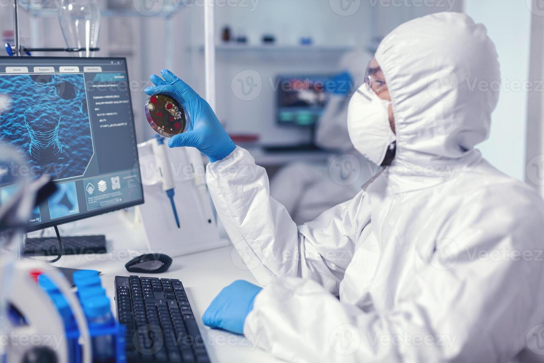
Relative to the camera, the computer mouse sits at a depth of 1.5 m.
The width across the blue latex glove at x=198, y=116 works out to 0.1 m.
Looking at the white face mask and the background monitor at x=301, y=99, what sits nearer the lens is the white face mask.
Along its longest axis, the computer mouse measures 0.1 m.
